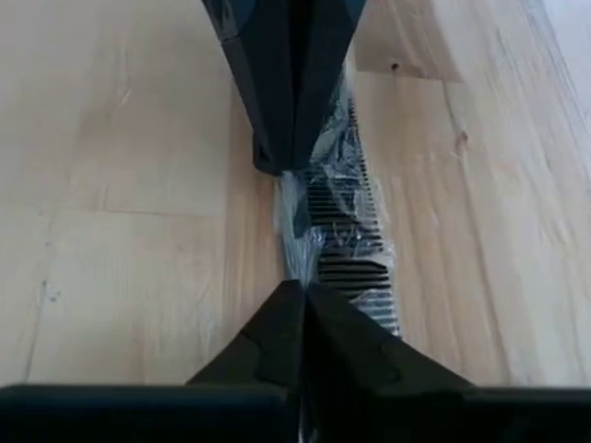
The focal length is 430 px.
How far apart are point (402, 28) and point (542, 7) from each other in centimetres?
5.6

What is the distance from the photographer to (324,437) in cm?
8.5

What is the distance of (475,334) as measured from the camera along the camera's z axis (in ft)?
0.34

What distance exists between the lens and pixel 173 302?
0.301 feet

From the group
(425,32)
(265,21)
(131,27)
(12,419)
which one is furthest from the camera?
(425,32)

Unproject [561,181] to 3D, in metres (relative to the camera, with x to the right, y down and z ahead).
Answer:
(0.074, -0.011, 0.127)

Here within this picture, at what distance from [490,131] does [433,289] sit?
0.05 metres

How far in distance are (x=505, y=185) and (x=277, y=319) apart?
7.8 cm

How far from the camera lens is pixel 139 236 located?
94mm

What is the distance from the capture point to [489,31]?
0.471 ft

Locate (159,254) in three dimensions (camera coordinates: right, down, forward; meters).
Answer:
(-0.030, 0.007, 0.094)

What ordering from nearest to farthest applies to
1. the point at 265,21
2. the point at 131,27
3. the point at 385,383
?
1. the point at 385,383
2. the point at 265,21
3. the point at 131,27

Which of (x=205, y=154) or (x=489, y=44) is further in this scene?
(x=489, y=44)

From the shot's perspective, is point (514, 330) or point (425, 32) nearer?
point (514, 330)

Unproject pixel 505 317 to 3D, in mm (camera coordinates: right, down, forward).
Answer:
(50, 23, 108)

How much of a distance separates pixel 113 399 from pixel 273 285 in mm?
66

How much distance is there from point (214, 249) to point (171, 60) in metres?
0.05

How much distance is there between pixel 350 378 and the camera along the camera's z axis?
6.6cm

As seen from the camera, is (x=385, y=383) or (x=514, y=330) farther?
(x=514, y=330)

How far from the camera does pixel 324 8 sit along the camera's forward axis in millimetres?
89

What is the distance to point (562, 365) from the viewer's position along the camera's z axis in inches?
4.22

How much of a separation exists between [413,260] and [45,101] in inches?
3.83

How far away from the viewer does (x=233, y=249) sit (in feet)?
0.33
